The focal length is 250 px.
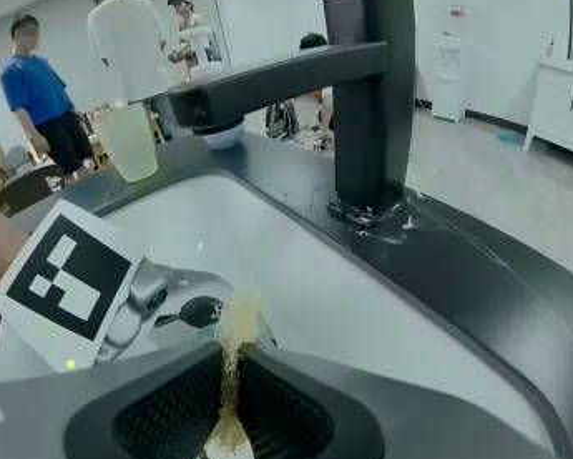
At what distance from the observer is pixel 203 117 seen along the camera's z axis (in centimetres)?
8.4

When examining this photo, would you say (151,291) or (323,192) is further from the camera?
(323,192)

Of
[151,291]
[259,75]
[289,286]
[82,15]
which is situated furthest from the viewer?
[82,15]

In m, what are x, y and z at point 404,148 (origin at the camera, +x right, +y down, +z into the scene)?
(0.085, -0.056, 0.171)

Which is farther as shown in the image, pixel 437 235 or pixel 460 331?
pixel 437 235

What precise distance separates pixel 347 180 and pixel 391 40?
0.322 ft

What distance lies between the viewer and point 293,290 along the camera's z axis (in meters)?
0.167

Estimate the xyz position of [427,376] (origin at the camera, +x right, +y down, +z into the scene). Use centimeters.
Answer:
(7.2, 7.1, 11.1)

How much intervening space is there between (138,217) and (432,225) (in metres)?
0.301

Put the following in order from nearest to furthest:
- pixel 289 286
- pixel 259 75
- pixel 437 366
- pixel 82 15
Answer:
pixel 259 75 < pixel 437 366 < pixel 289 286 < pixel 82 15

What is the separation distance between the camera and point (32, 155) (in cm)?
235.9

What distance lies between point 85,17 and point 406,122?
14.414ft

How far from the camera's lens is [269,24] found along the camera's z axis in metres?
3.568

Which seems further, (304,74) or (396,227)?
(396,227)

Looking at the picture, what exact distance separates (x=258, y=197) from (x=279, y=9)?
15.973 feet

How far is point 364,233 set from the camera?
189 millimetres

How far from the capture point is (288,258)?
0.191 metres

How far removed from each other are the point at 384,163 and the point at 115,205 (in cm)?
31.7

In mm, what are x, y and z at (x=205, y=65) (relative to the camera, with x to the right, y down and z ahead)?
(-102, -221, 287)

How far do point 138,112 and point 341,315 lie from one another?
0.337 m

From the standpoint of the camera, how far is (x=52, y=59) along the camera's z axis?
2067 mm

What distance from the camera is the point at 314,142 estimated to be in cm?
218.0

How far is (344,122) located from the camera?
0.161 m
